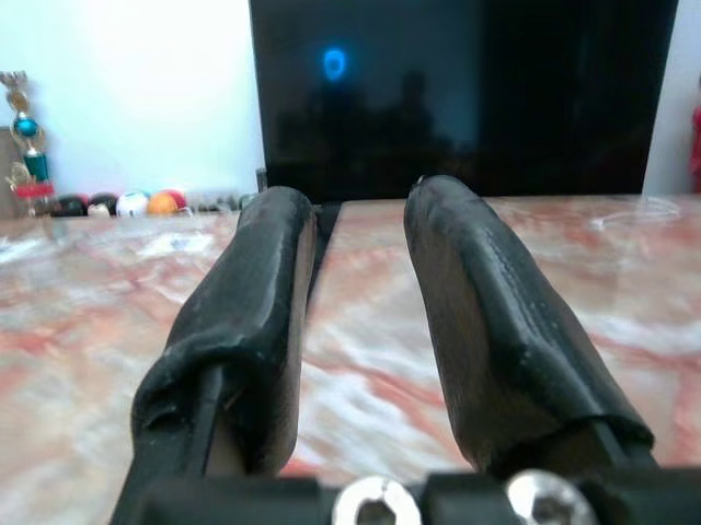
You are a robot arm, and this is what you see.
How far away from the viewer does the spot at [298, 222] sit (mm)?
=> 79 mm
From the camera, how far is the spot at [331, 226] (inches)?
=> 27.7 in
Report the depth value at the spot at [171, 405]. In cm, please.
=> 6.5 cm
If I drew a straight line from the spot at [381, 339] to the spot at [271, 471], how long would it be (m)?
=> 0.293 m
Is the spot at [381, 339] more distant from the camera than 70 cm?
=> No
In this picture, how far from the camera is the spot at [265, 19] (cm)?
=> 99.9 cm
